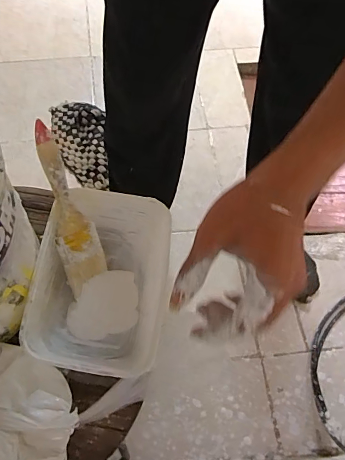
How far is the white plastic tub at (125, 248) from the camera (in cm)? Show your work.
Opposite edges: (122, 194), (84, 372)
Real span across the line of sight: about 18.3 cm
Apparent span = sqrt((122 - 84)^2 + (372 - 194)^2) = 182 px
Focal length: about 390 px
Distance from the camera = focal length * real span / apparent span = 390 * 18.3 / 182 = 39.2 cm
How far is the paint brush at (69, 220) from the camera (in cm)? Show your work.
Opposite edges: (37, 118), (89, 280)
Real span across the line of sight: about 16.9 cm
Apparent span = sqrt((89 - 37)^2 + (280 - 118)^2) = 170 px
Distance from the camera = focal length * real span / apparent span = 390 * 16.9 / 170 = 38.8 cm
